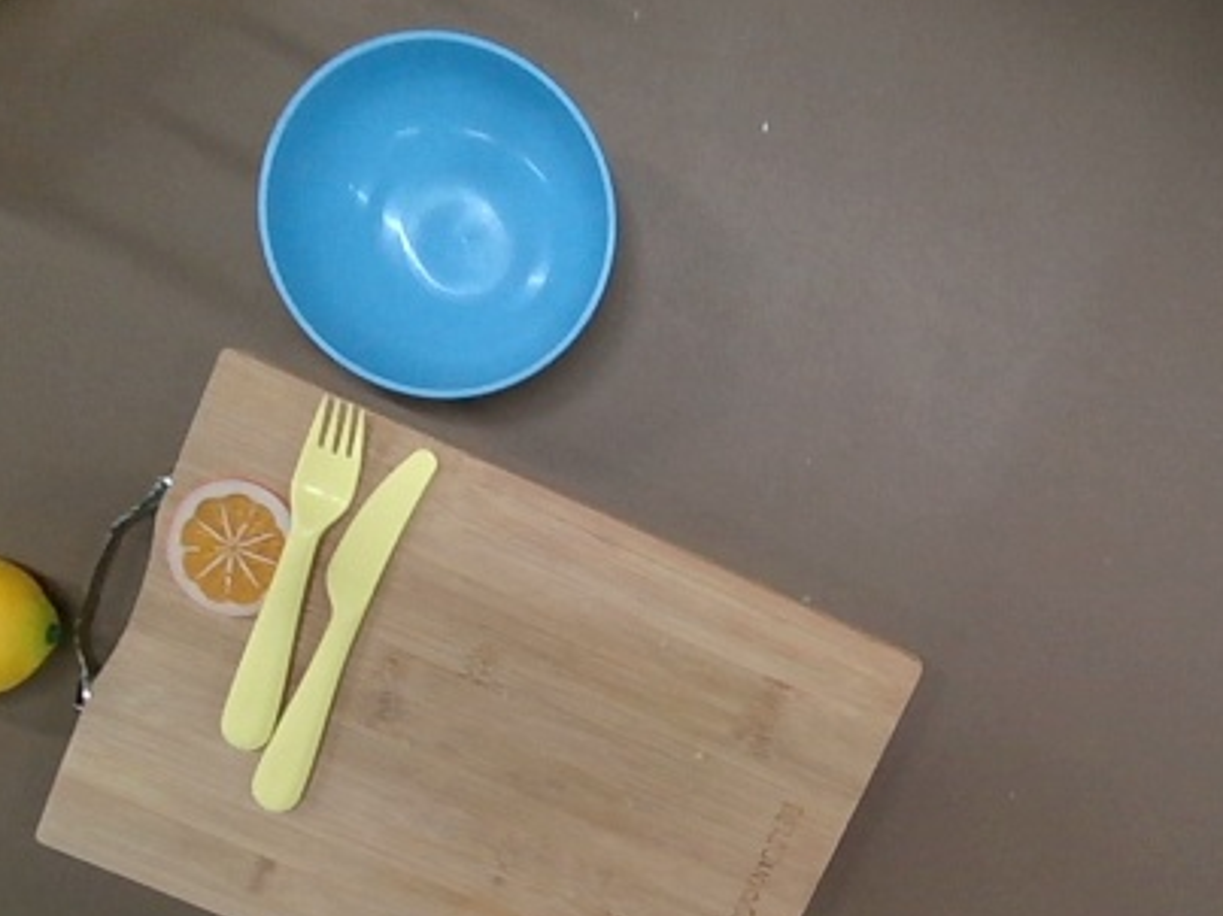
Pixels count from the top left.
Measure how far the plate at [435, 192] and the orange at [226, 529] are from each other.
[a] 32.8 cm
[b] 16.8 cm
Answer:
b
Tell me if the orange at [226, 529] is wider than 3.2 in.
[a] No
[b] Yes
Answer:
a
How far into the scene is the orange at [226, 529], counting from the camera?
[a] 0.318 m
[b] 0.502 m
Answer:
b
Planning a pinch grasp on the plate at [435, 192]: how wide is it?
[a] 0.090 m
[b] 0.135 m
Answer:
b
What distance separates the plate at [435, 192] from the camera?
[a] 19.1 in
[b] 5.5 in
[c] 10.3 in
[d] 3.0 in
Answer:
a
